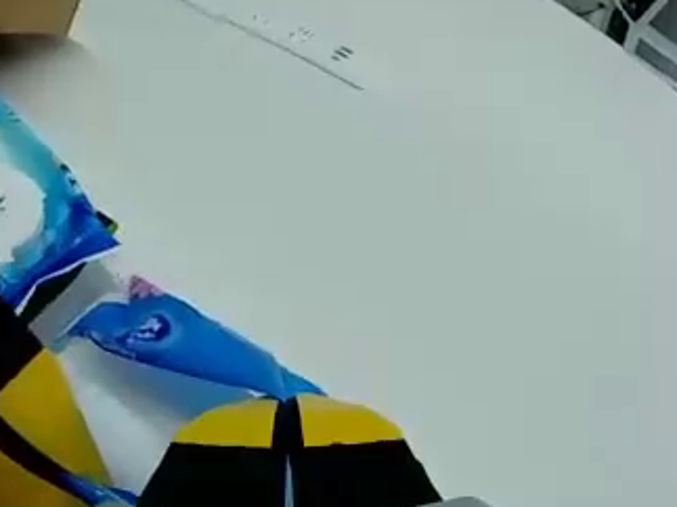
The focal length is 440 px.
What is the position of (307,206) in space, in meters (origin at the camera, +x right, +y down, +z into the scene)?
(-0.018, -0.028, 0.257)

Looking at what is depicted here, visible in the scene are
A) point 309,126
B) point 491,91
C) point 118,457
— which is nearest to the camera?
point 118,457

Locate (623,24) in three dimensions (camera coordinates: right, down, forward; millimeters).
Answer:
(1478, -1076, 1655)

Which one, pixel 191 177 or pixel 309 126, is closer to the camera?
pixel 191 177

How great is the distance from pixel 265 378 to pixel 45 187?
14.3 cm

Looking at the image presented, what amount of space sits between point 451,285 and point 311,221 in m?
0.090

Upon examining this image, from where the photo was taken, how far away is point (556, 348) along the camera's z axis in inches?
9.70

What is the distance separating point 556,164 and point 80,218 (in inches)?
14.25

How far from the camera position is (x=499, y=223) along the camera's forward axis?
0.291 meters

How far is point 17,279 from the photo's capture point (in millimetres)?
153

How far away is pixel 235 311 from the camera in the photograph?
21.1 cm

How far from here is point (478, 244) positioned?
276 mm

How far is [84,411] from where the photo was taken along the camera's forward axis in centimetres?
16.4

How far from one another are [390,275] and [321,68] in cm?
19.3

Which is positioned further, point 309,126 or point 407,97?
point 407,97

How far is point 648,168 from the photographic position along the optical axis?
1.332 feet

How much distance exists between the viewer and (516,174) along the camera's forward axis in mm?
327

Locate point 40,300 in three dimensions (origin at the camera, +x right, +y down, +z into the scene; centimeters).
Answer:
(-14.5, 2.7, 18.1)

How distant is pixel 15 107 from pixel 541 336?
38.5cm

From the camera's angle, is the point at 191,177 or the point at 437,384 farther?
the point at 191,177

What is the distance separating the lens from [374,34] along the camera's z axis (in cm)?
39.4

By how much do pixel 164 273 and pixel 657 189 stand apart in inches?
18.84

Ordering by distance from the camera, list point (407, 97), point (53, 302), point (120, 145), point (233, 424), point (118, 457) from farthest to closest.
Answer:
point (407, 97) > point (120, 145) > point (53, 302) > point (118, 457) > point (233, 424)
